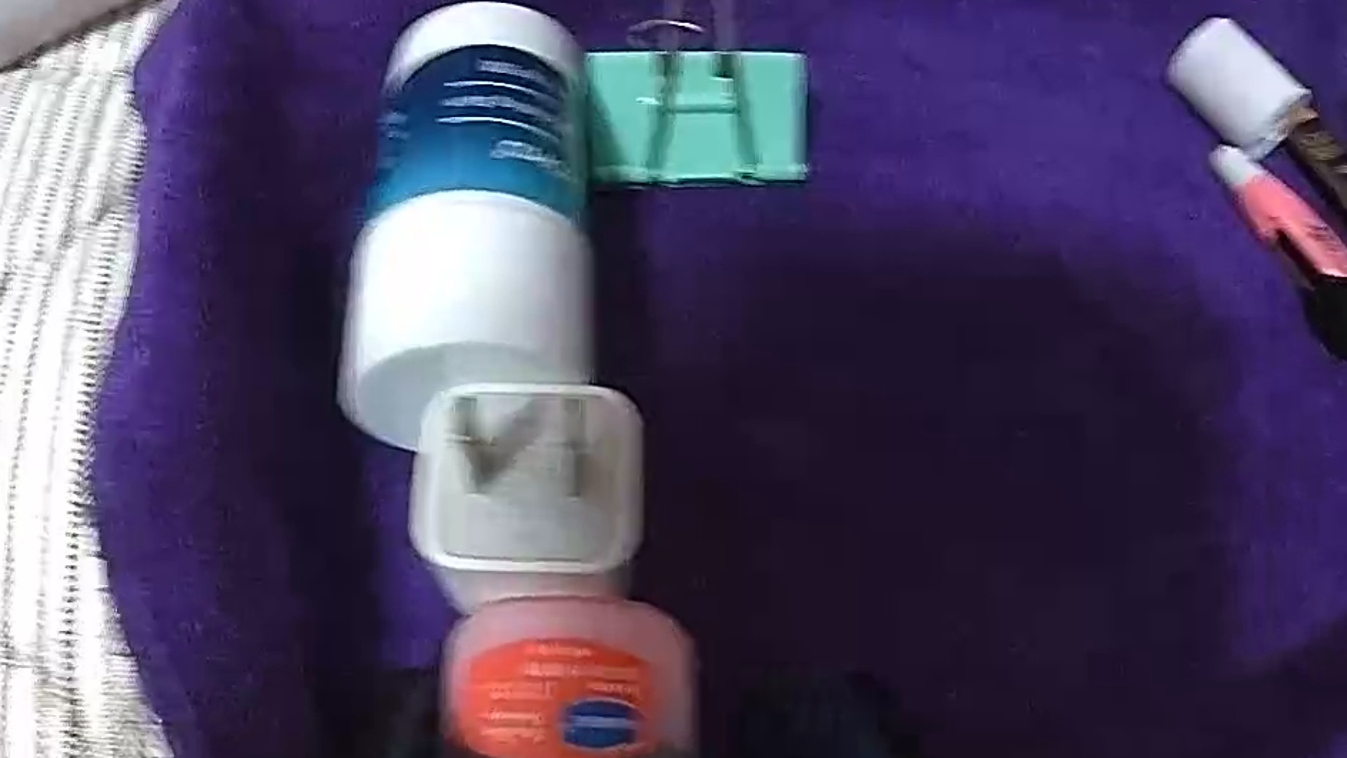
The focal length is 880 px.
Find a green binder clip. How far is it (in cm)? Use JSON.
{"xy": [677, 119], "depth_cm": 15.8}
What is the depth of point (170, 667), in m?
0.093
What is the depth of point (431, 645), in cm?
12.8
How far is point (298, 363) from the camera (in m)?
0.134
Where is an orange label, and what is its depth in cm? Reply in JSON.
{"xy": [534, 698], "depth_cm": 10.8}
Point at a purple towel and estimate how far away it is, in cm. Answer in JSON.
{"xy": [1002, 434], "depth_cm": 14.9}
